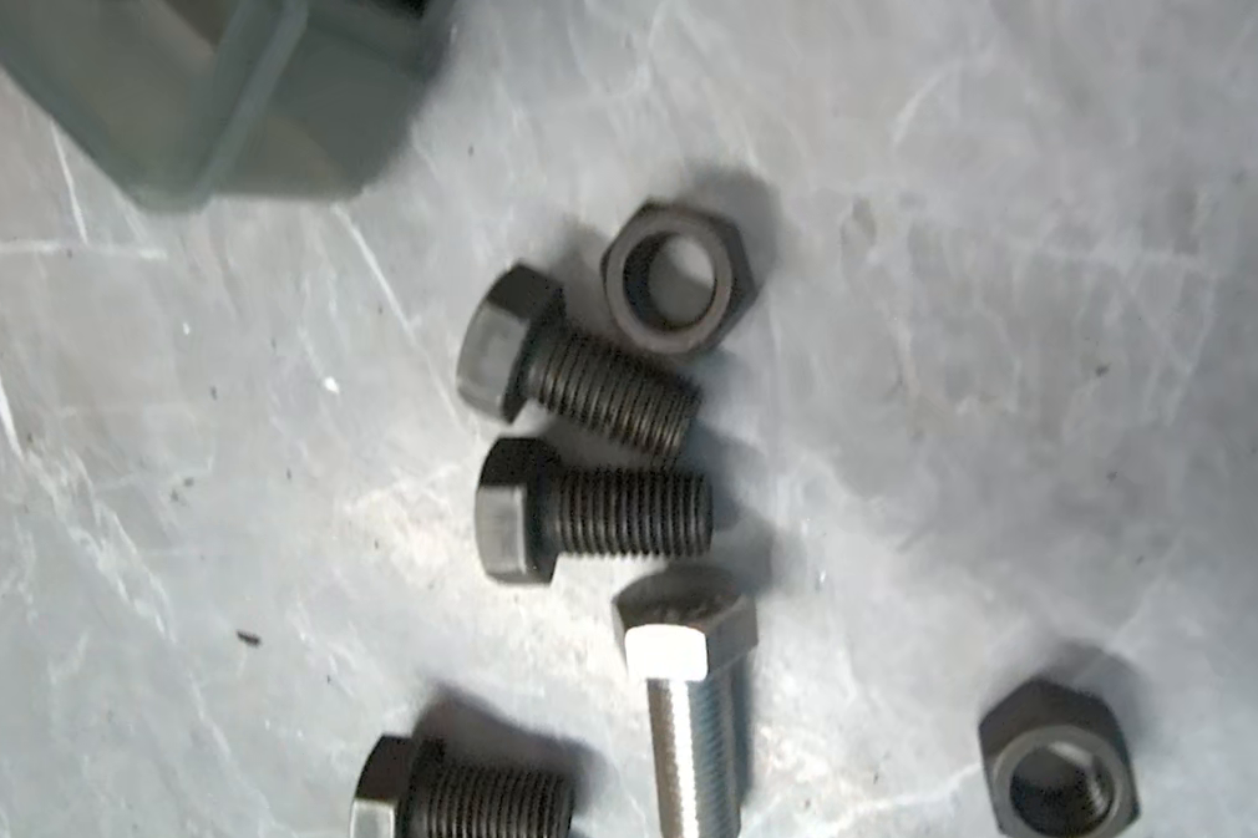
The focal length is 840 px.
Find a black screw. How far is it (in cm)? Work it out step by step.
Pixel: (542, 509)
Edge pixels: (475, 510), (710, 510)
Span in pixels = 710 − 475 = 235 px
Physical span ≈ 4.0 cm
Distance from the camera = focal length × physical span / span in pixels = 840 × 4.0 / 235 = 14.3 cm
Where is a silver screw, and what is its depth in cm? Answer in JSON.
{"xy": [684, 613], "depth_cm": 14.4}
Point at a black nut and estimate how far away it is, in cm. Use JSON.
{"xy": [1049, 737], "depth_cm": 13.9}
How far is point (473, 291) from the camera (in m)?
0.16
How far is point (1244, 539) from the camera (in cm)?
14.1
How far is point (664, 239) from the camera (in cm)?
14.5
